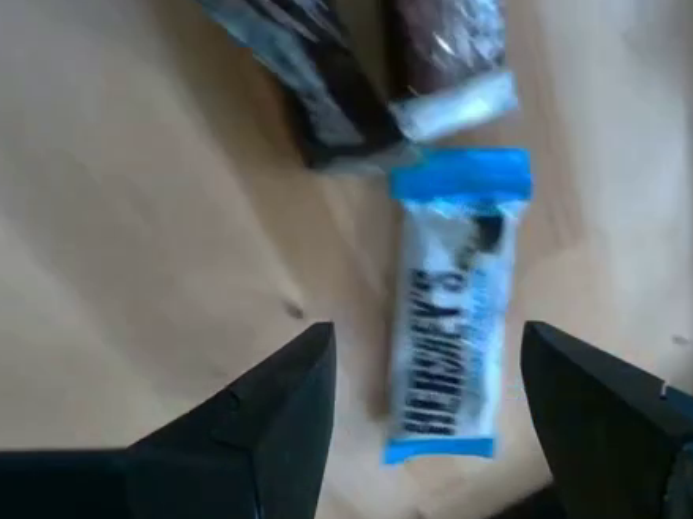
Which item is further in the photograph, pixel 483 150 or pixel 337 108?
pixel 483 150

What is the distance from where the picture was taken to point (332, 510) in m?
0.168

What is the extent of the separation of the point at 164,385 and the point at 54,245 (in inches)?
1.70

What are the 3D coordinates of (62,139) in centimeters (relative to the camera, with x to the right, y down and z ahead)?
(-5.4, -2.3, 10.2)

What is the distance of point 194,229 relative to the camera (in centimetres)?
11.6

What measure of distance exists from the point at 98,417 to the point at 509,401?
0.399 ft

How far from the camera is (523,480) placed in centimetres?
18.9

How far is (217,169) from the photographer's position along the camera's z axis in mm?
112

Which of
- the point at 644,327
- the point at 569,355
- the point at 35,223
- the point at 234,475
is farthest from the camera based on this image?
the point at 644,327

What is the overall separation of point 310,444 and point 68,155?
7.2 cm

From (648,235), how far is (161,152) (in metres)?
0.139

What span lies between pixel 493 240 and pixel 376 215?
29 millimetres

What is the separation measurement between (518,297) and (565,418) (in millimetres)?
69

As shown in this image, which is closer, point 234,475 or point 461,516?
point 234,475

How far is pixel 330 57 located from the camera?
8.8 cm

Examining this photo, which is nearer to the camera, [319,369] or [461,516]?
[319,369]

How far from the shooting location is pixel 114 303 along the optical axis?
0.391 feet

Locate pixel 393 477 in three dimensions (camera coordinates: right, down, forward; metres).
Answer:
(0.016, 0.072, 0.169)

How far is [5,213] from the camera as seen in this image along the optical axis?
10.6cm

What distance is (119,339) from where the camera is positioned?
123 millimetres

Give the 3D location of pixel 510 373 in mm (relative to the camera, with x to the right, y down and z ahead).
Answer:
(53, 37, 162)

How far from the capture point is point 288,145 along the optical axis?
0.113 metres

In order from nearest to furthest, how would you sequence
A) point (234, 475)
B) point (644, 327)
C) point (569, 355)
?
point (234, 475), point (569, 355), point (644, 327)
